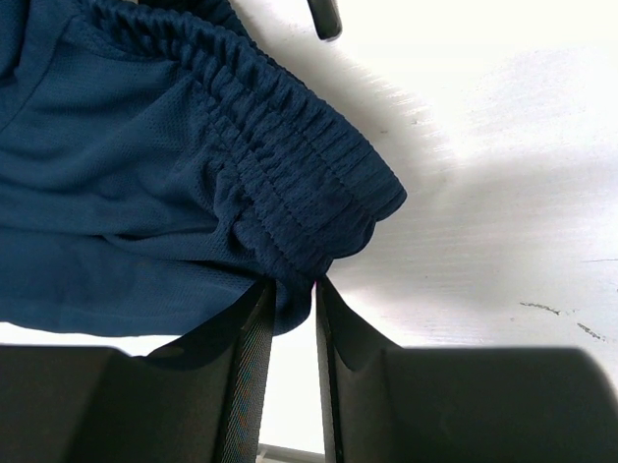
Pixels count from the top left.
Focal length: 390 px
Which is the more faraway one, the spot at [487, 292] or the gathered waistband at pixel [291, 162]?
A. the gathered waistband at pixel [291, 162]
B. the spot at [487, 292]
B
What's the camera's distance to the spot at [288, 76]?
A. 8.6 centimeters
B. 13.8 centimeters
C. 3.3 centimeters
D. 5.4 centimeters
B
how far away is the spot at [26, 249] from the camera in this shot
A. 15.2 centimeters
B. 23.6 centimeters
B
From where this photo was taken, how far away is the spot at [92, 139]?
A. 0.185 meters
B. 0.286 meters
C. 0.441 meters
A
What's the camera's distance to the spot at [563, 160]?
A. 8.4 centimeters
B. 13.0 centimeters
B
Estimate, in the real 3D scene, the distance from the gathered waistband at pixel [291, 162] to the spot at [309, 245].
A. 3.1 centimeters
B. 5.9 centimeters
A
